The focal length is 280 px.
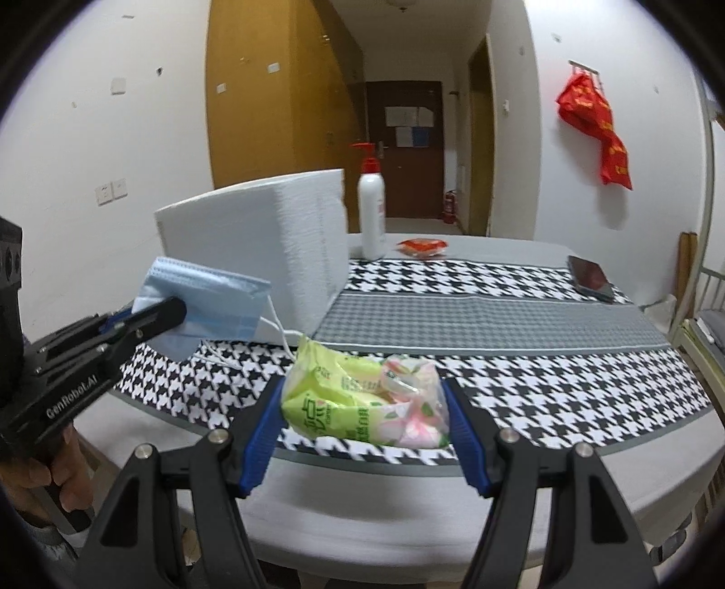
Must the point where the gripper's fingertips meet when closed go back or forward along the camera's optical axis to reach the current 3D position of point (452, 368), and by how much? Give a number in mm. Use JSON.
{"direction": "forward", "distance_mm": 109}

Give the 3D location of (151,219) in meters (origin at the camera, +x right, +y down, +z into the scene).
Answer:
(-1.029, -0.430, 1.008)

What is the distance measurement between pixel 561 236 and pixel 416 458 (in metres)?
1.491

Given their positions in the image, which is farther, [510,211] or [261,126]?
[510,211]

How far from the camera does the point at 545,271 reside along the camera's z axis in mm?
411

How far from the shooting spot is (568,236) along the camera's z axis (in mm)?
1143

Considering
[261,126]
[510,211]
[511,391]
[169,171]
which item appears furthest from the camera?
[510,211]

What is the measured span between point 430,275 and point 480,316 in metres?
0.123

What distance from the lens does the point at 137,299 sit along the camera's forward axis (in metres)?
0.131

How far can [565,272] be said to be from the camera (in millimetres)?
404

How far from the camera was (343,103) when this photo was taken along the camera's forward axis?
2.051 metres

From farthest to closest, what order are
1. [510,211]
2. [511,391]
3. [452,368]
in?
[510,211]
[452,368]
[511,391]

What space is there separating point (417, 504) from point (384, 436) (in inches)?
3.45

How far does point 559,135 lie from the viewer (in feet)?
2.924

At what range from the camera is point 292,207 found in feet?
0.705

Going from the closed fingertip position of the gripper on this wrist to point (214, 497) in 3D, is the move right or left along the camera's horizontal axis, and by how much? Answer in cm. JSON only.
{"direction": "left", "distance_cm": 3.6}

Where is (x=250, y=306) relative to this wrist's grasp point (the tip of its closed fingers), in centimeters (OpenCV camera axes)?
(-7.3, -3.8, 3.8)

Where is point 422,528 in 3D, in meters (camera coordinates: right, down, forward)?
(0.034, 0.128, 0.121)

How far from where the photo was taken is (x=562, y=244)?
1.174 metres

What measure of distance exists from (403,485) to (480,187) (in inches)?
113.11

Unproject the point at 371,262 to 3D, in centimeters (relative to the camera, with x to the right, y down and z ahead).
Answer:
(1.4, -7.7, 46.5)

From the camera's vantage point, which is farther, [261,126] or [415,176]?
[415,176]

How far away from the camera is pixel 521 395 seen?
0.201 m

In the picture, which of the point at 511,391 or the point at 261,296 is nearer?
the point at 261,296

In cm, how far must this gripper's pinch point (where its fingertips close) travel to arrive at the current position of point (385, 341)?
15.3

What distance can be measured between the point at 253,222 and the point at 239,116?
1552 mm

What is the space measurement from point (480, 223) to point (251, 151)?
226.4 cm
